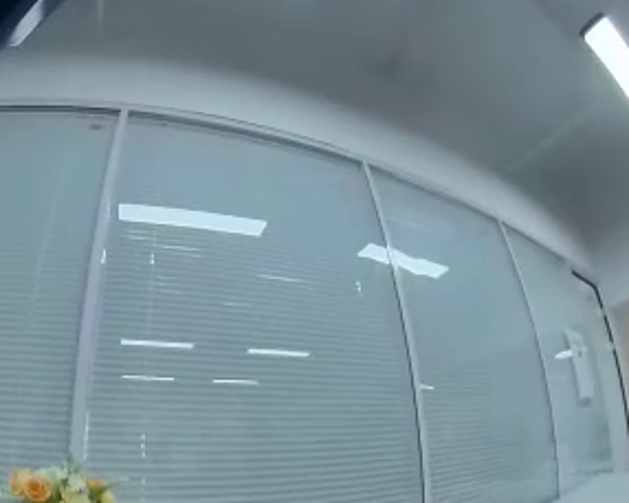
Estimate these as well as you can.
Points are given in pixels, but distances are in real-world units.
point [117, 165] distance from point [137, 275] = 43.7 centimeters
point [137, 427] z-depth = 61.9 centimeters
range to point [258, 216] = 115.7 centimeters
